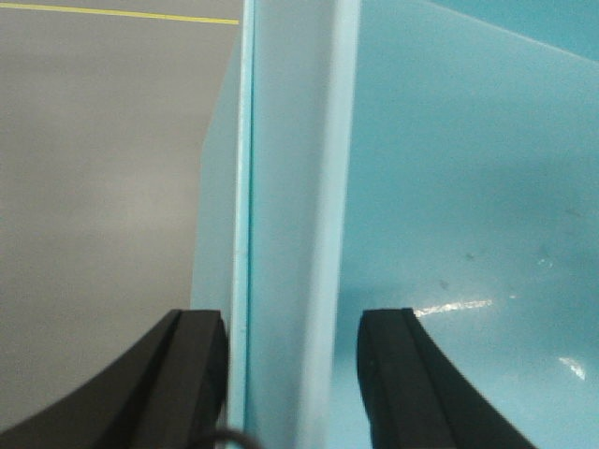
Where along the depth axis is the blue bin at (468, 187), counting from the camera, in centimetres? 22.5 centimetres.
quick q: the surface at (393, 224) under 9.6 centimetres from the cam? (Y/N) N.
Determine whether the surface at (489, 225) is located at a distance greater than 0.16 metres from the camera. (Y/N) Y.
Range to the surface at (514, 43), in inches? The camera is 9.1 inches from the surface at (514, 43).
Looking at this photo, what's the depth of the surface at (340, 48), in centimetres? 7.8 centimetres from the camera.
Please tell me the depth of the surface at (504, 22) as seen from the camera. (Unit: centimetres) That's 22.5 centimetres.
